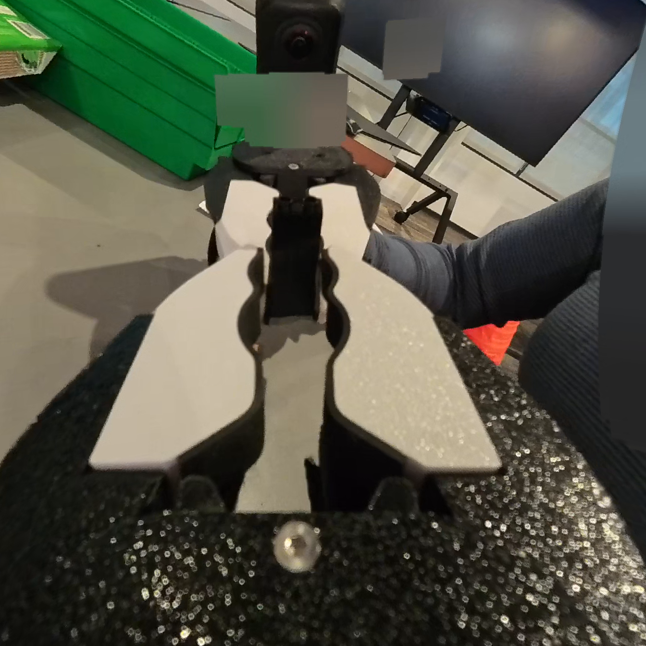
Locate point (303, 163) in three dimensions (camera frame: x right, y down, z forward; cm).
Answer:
(-1.2, -9.3, 21.0)

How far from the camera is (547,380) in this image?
28.5cm

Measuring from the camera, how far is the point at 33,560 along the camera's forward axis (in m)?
0.05

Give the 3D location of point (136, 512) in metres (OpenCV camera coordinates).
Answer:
(-0.028, 0.027, 0.059)

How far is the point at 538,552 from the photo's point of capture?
0.06 m

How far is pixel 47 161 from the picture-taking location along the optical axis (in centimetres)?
29.8

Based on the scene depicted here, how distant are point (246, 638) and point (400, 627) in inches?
0.67

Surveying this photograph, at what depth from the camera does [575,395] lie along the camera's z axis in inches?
10.27

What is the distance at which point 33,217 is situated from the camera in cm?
24.8

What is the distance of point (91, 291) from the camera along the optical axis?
0.23 m

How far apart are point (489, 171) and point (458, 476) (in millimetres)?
4420

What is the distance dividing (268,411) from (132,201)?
0.743ft

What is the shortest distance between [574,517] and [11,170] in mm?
375

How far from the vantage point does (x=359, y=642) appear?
0.05 metres

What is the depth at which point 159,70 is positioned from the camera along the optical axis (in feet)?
1.09

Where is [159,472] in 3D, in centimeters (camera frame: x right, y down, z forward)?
(-2.7, 2.3, 6.4)

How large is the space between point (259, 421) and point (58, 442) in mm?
34

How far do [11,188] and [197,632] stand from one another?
0.33 m
